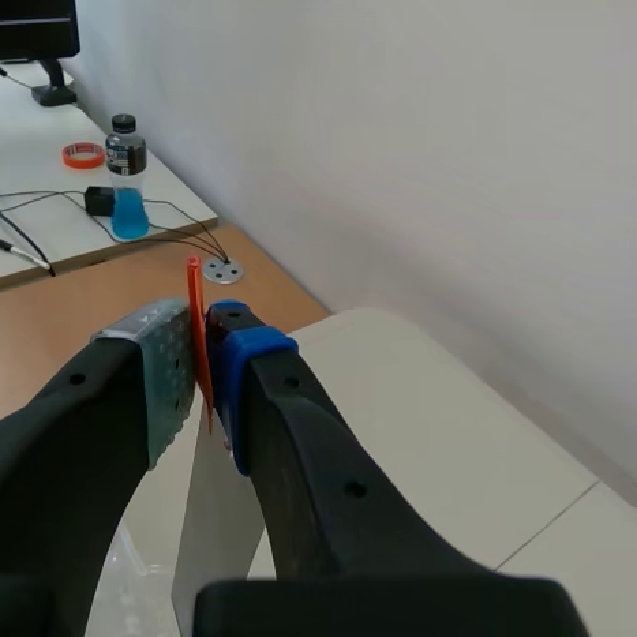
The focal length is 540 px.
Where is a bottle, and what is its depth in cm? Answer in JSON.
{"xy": [127, 149], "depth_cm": 88.4}
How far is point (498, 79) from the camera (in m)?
0.55
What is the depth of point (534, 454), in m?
0.47
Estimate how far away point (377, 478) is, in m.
0.07
